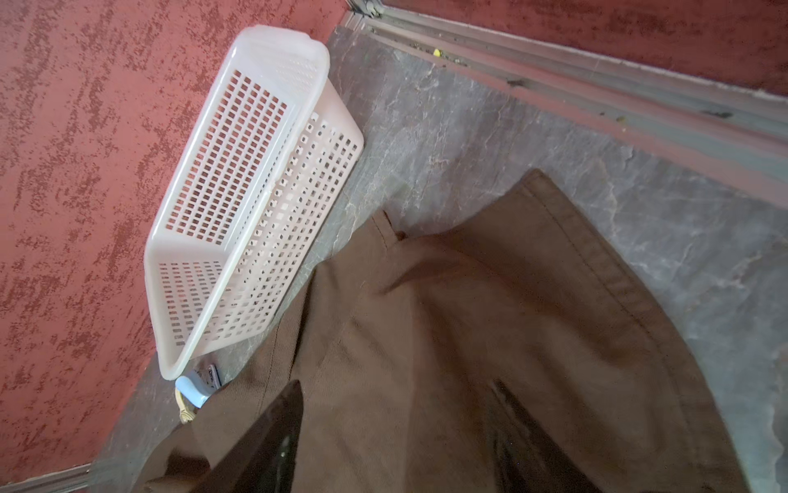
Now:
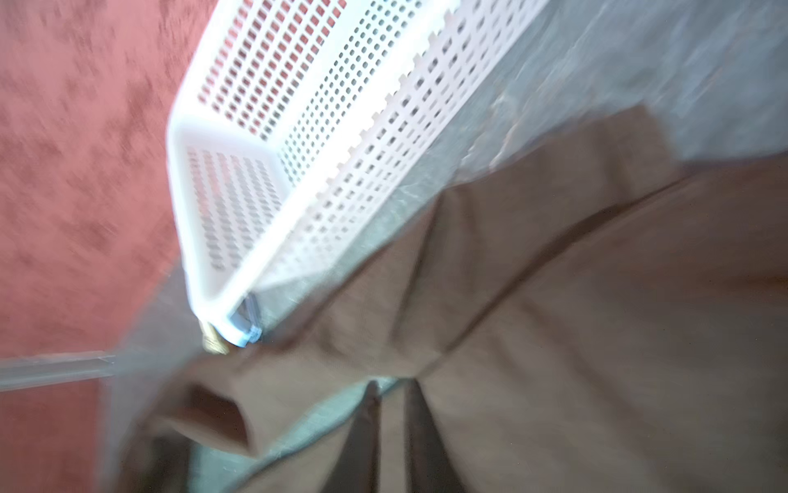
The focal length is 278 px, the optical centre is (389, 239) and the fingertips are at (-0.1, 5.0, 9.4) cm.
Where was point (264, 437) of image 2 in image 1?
[214, 464]
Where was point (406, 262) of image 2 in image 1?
[297, 313]
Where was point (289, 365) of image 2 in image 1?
[226, 399]
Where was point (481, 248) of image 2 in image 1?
[339, 296]
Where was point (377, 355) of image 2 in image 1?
[284, 379]
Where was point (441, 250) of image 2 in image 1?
[318, 302]
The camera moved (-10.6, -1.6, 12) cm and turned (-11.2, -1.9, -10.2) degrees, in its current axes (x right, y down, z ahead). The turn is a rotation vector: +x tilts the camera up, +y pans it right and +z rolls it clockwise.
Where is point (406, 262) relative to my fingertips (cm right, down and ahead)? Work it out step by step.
In image 1: (297, 313)
Lens distortion: small
With the camera's turn undone = (297, 313) rotated by (11.2, 1.9, 10.2) degrees = (303, 241)
Shift in x = 303 − 406 = -103 px
Pixels from centre = 303 − 389 = -86 px
Depth = (focal length × move right − pixels from centre × move ahead) ÷ shift = (278 × (-10.6) − (-86) × 12) ÷ (-103) = (-2946.8 − (-1032)) ÷ (-103) = -1914.8 ÷ (-103) = 18.6 cm
Right of the camera ≈ 1.2 cm
Down from the camera ≈ 1.4 cm
Offset = (right, down, depth) − fingertips = (1.2, 1.4, 18.6) − (-0.1, 5.0, 9.4) = (1.3, -3.6, 9.2) cm
If I closed now, would that point be between the fingertips? no
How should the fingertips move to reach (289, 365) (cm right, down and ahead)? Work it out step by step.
In image 1: (226, 399)
Lens distortion: small, but non-square pixels can throw off triangulation
Depth by eye ≈ 19.5 cm
Right of the camera ≈ -7.0 cm
Down from the camera ≈ 8.3 cm
Offset = (right, down, depth) − fingertips = (-7.0, 8.3, 19.5) − (-0.1, 5.0, 9.4) = (-6.9, 3.3, 10.1) cm
If I closed now, would that point be between the fingertips? no
